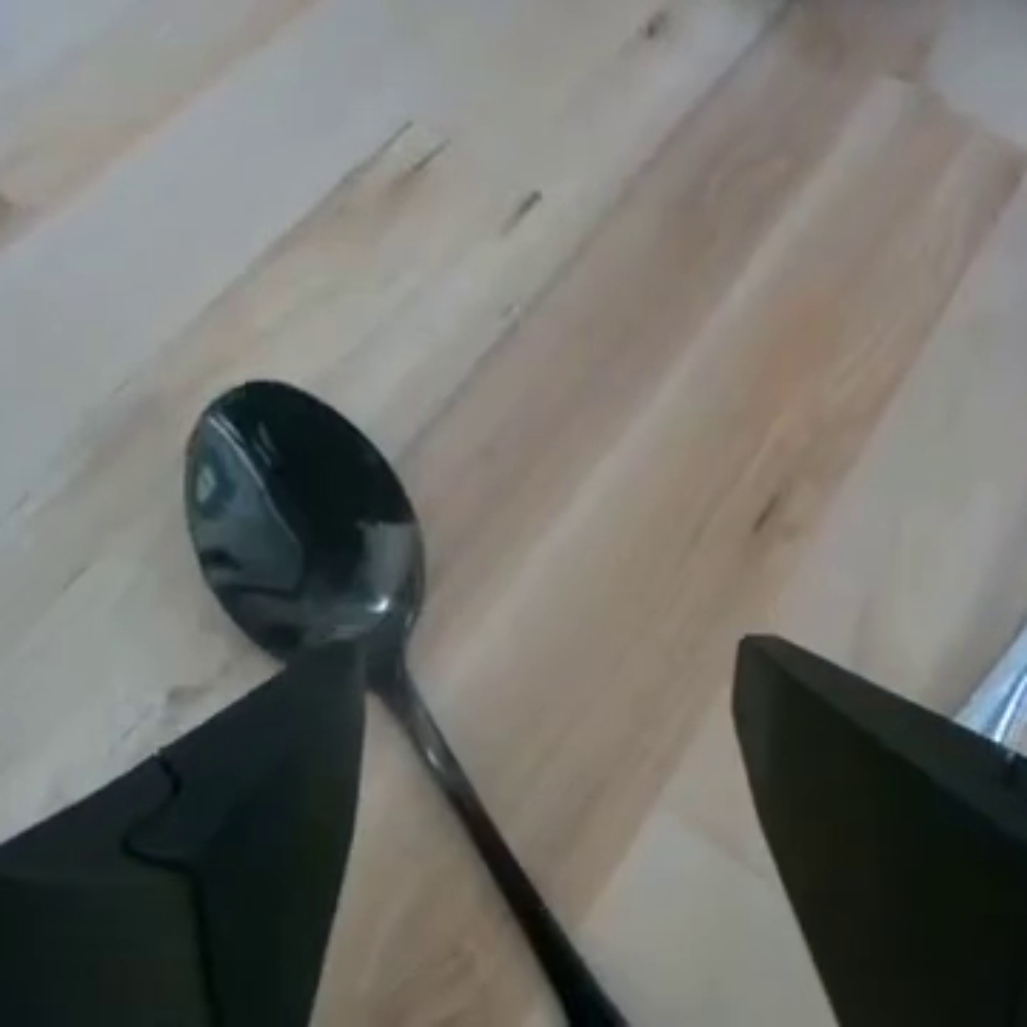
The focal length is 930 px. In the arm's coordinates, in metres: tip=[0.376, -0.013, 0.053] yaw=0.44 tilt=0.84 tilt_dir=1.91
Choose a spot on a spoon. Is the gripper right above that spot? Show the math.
Spoon: at (306, 529)
Where the gripper would land: (501, 791)
Error right in the picture ≈ -0.035 m
Error up in the picture ≈ 0.040 m
Picture right, in the arm's axes = (cos(yaw), sin(yaw)) = (cos(0.44), sin(0.44)) = (0.905, 0.426)
Picture up, in the arm's axes = (-sin(yaw), cos(yaw)) = (-0.426, 0.905)
Move = error right × picture right + error up × picture up = -0.035 × (0.905, 0.426) + 0.040 × (-0.426, 0.905) = (-0.049, 0.021) m
New position = tip + move = (0.376, -0.013) + (-0.049, 0.021) = (0.327, 0.008) m
Distance to move = √((-0.049)² + 0.021²) = 0.053 m
Lined up (within 0.02 m)? 0.053 ≥ 0.02, so no
